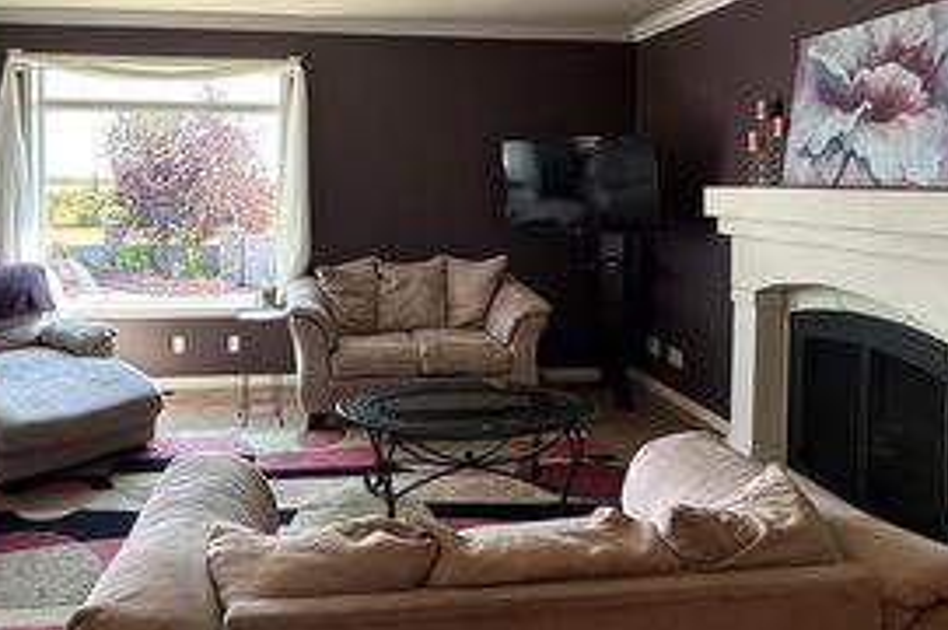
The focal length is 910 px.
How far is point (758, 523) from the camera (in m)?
1.628
